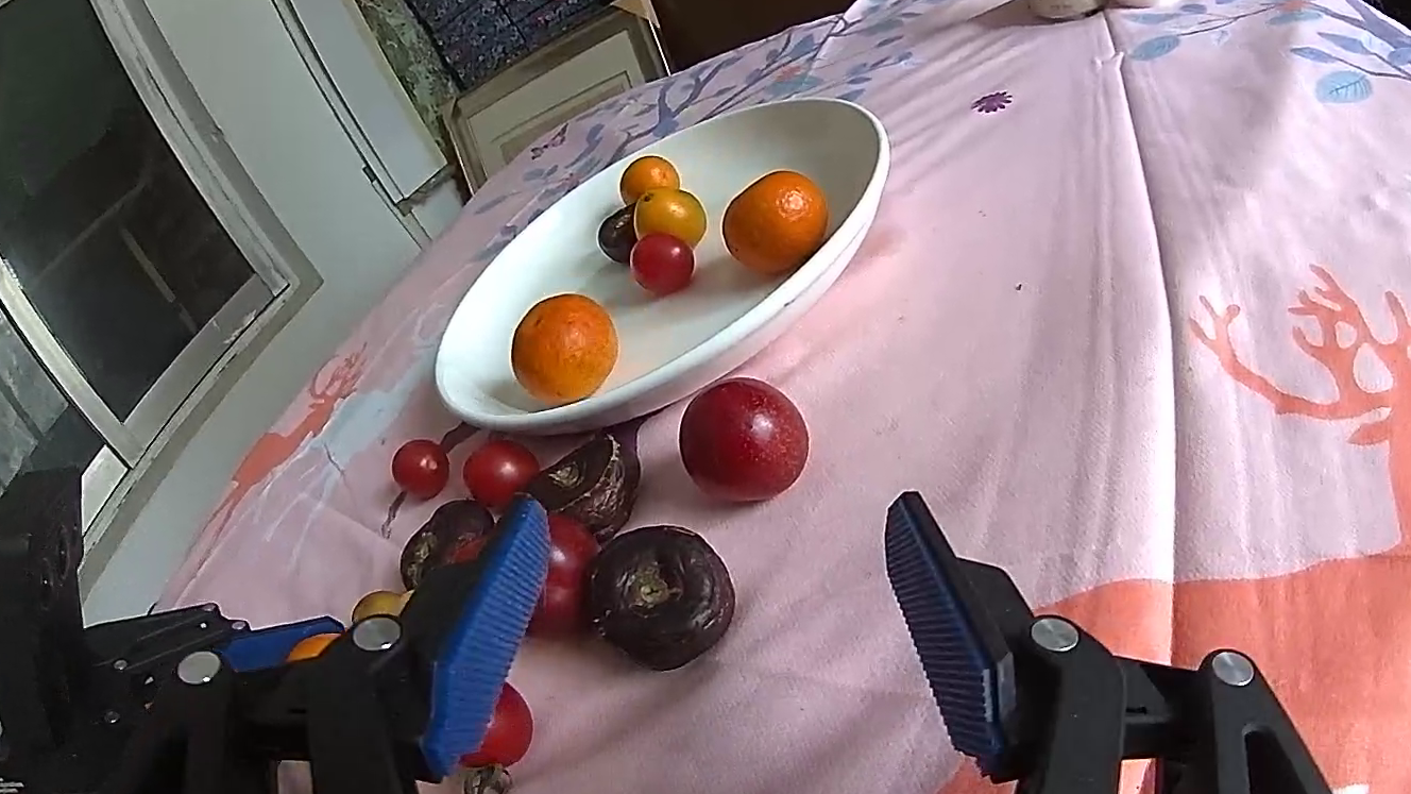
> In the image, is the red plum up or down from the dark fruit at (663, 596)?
Up
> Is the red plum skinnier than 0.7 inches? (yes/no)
No
